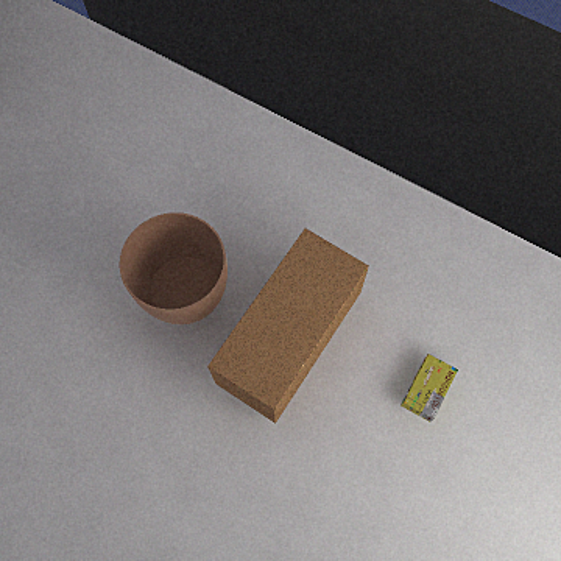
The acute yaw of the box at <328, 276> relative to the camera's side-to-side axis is 57 degrees.
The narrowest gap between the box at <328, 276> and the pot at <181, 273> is 50 millimetres.
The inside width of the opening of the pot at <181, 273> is 139 millimetres.
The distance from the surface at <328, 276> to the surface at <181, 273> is 248 millimetres.
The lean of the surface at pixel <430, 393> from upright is 90 degrees.
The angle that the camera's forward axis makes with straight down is 20 degrees.
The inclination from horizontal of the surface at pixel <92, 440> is 0 degrees.
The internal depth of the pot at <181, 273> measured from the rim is 117 millimetres.
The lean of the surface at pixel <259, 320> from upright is 90 degrees.
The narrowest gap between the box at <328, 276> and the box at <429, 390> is 132 millimetres.
